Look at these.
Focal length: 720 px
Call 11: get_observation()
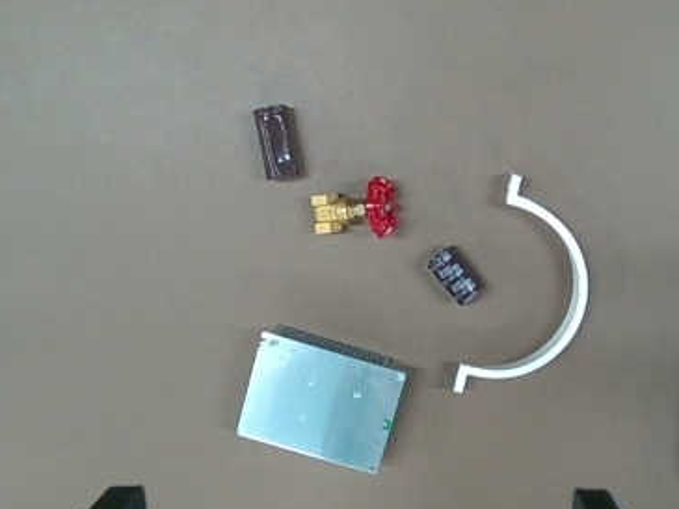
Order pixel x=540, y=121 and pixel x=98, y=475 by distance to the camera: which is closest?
Pixel x=540, y=121.
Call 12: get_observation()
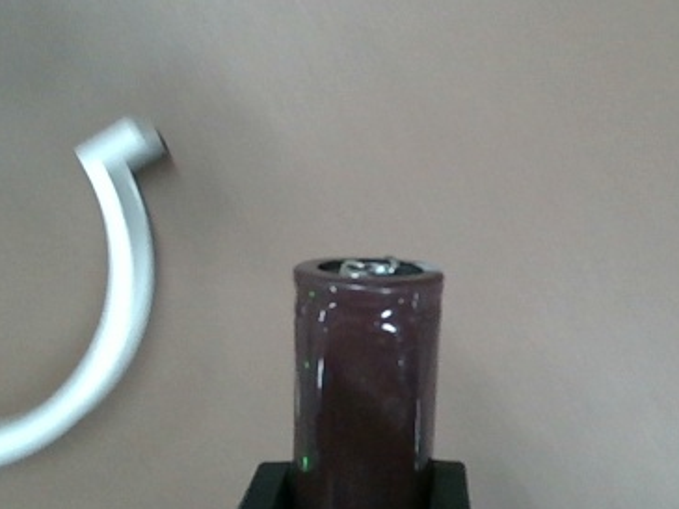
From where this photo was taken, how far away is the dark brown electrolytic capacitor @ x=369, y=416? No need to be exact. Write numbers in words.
Fourteen centimetres.
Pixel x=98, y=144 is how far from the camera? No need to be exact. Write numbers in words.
Twenty-eight centimetres.
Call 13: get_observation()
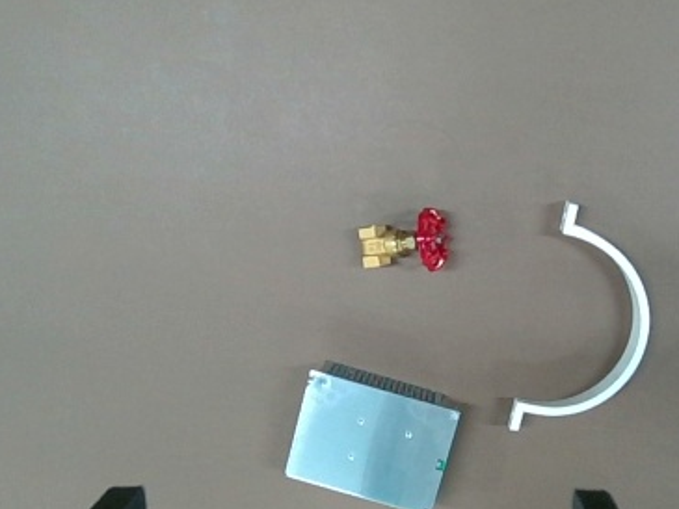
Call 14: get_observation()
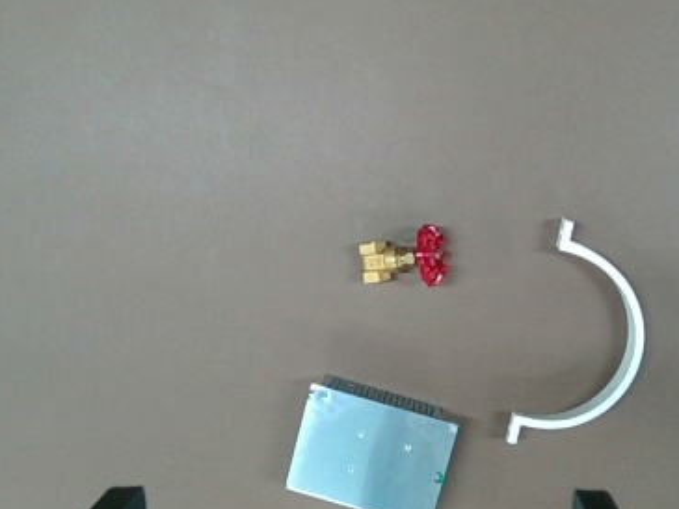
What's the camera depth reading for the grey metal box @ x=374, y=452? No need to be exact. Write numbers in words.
Sixty-one centimetres.
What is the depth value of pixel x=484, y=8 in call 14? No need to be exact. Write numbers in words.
Sixty centimetres.
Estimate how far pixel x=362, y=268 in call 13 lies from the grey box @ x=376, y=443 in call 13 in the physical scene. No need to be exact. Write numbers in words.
Fifteen centimetres.
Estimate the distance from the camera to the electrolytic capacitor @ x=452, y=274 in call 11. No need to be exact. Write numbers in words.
Sixty-two centimetres.
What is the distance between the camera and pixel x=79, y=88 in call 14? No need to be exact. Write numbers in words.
Sixty-six centimetres.
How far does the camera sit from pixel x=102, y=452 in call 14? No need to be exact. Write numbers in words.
Sixty-nine centimetres.
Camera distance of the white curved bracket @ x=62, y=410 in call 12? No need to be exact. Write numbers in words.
Thirty centimetres.
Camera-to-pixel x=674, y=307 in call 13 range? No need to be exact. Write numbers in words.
Fifty-nine centimetres.
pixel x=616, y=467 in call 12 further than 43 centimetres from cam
No.
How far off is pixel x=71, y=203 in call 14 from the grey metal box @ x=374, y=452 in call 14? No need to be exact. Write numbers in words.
Thirty-five centimetres.
